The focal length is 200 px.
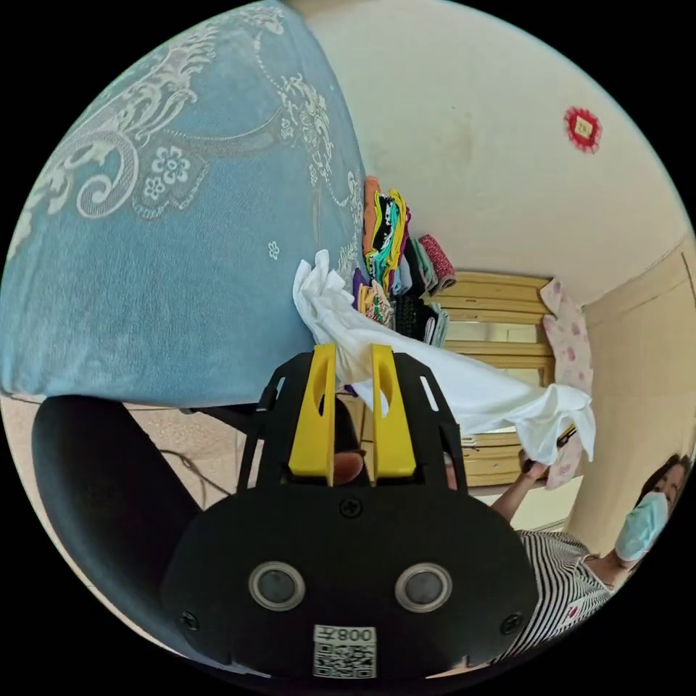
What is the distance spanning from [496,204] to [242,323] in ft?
5.214

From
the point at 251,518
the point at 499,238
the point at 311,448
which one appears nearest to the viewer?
the point at 251,518

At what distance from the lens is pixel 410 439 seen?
0.071 meters

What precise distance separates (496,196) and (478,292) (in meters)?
1.021

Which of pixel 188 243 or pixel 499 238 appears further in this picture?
pixel 499 238

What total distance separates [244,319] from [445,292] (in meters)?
1.959

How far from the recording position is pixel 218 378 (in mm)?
177

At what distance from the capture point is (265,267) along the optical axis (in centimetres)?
23.1

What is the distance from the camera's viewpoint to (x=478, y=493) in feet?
4.997

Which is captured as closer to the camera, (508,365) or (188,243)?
(188,243)

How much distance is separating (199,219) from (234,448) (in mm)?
1121

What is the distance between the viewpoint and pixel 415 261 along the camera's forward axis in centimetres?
125.3

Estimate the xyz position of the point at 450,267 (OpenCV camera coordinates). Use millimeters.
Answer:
(690, -604, 1239)

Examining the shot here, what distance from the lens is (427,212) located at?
113.9 cm

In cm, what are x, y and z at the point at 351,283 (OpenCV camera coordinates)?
(0.3, -23.8, 65.7)

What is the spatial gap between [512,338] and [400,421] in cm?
219.4

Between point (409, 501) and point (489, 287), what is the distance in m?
2.254

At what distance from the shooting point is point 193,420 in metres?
0.692

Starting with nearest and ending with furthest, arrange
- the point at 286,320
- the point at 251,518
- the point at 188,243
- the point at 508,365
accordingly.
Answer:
the point at 251,518 < the point at 188,243 < the point at 286,320 < the point at 508,365

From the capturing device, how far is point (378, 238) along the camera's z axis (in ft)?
2.619

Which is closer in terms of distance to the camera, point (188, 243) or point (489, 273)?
point (188, 243)

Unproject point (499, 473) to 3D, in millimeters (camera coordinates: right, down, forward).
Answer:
(1498, 1201, 1514)

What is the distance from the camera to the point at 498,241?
1.254 meters
